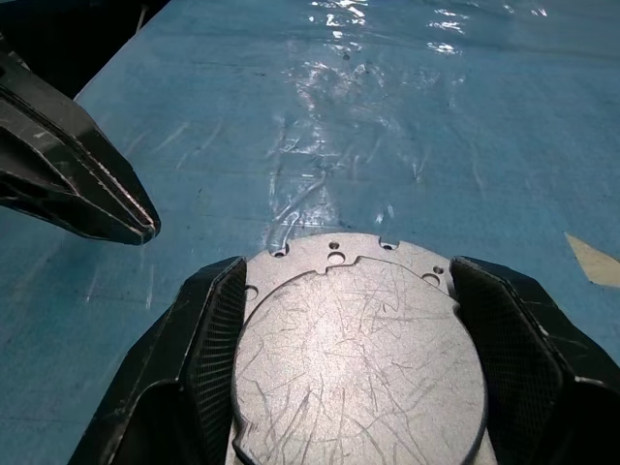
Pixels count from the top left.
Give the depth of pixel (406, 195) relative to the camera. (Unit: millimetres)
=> About 187 millimetres.
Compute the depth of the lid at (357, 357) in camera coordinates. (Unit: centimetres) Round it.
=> Approximately 8 centimetres.
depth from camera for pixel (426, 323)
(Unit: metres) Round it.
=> I'd say 0.09 metres.
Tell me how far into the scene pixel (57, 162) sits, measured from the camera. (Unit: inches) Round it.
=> Close to 4 inches.
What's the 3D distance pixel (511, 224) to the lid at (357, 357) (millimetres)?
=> approx 132 millimetres
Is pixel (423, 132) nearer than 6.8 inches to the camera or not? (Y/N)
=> N
